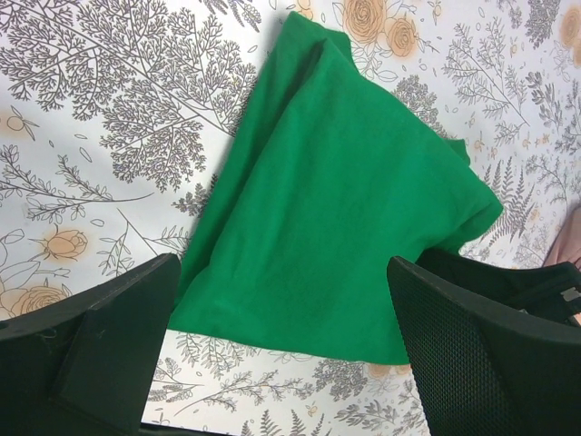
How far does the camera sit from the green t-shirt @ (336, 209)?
0.264m
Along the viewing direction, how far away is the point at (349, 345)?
0.315m
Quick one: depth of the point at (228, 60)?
0.215m
